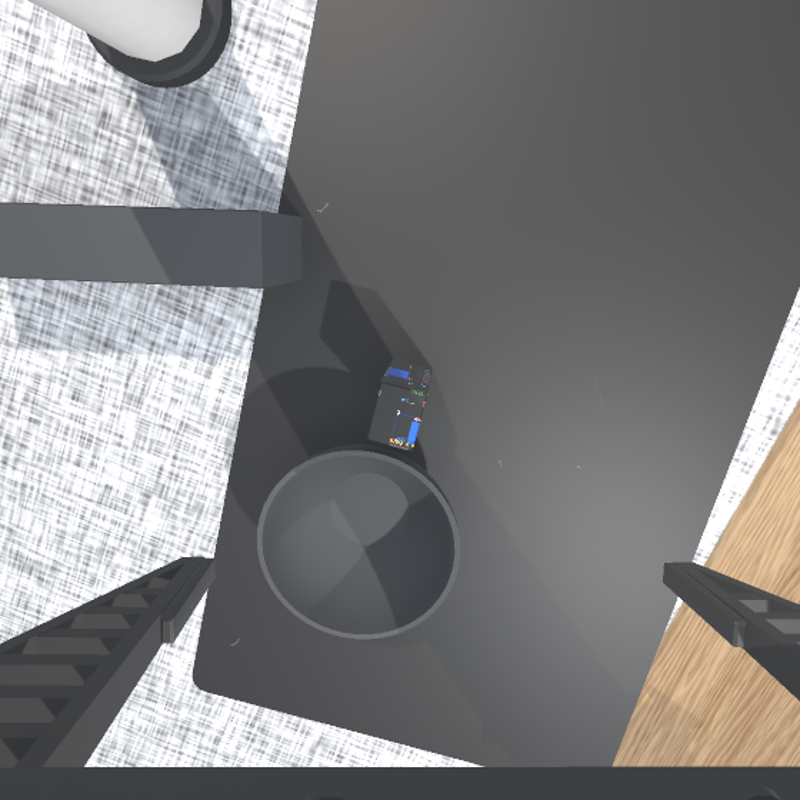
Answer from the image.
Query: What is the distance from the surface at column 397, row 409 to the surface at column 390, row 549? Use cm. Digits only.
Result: 14.2
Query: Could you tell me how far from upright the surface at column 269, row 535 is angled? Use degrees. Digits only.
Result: 10
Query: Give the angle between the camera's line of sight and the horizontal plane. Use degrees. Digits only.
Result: 76
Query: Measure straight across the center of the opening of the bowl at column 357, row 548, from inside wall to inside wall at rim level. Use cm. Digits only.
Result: 12.3
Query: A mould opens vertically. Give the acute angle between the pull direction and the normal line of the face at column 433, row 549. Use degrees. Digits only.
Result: 57
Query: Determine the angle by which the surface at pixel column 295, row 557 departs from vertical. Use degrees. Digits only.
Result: 27
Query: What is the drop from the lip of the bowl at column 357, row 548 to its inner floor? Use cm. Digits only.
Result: 6.1
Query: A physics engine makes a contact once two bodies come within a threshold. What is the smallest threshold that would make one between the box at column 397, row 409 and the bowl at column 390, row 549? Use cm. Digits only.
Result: 1.1
